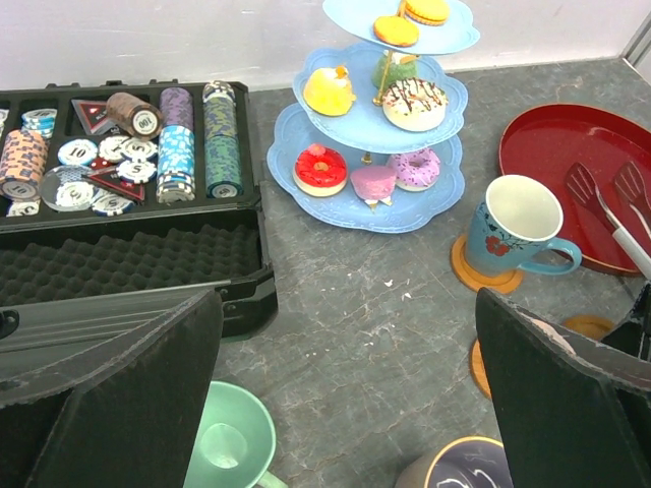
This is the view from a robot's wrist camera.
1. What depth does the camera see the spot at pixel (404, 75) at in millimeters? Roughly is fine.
About 492 mm
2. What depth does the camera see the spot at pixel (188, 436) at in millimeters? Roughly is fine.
About 120 mm
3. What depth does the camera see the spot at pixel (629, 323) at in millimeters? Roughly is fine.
About 393 mm
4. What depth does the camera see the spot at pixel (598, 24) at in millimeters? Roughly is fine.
About 738 mm
